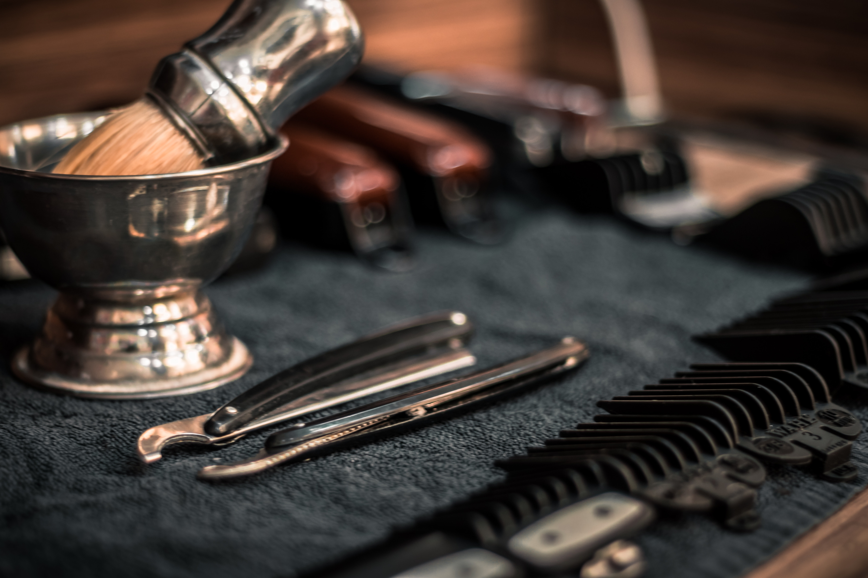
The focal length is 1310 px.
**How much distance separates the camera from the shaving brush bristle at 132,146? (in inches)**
15.7 in

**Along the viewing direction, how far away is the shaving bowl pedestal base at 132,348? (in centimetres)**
41.1 cm

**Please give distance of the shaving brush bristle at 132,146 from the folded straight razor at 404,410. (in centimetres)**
11.6 cm

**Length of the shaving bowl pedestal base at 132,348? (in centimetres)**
7.3 cm

